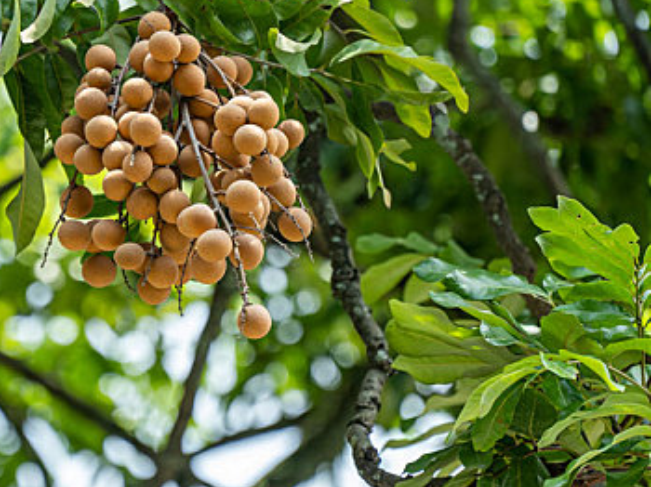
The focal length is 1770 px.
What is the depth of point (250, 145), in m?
1.25
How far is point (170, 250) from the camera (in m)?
1.29
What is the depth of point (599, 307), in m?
1.46
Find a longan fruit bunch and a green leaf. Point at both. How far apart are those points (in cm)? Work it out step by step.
Longan fruit bunch: at (177, 149), depth ≈ 127.5 cm
Green leaf: at (26, 203), depth ≈ 144.9 cm
Gap in the image plane ≈ 12.9 cm
Depth gap = 144.9 − 127.5 = 17.4 cm
Distance = √(gap in the image plane² + depth gap²) = √(12.9² + 17.4²) = 21.7 cm
